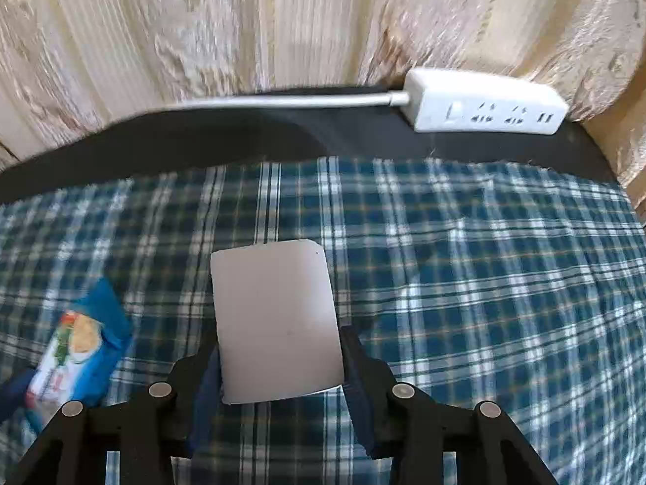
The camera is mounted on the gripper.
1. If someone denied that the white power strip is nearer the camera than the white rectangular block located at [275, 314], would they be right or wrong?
Right.
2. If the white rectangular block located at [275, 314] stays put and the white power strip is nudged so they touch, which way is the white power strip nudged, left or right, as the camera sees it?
Left.
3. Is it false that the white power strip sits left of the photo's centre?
Yes.
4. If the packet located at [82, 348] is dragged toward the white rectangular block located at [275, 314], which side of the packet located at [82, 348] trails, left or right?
Left.
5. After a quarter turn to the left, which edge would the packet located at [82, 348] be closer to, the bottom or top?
Bottom.
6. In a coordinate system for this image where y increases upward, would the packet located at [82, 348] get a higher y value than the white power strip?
No.
